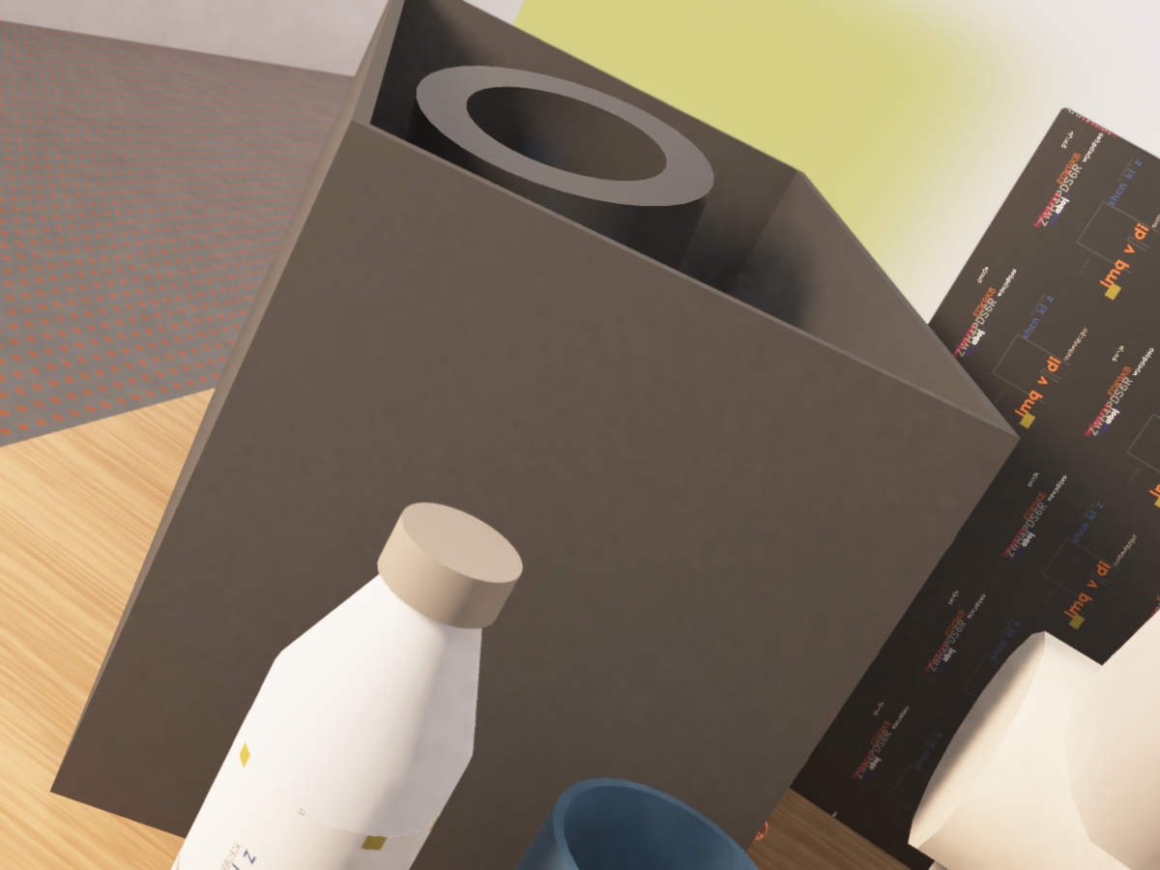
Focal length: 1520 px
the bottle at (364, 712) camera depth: 33.5 centimeters
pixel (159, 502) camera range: 61.8 centimeters
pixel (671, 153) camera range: 56.6 centimeters
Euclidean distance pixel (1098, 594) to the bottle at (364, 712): 36.6 centimeters
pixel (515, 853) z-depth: 46.7 centimeters
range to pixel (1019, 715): 45.0 centimeters
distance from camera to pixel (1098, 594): 60.1 centimeters
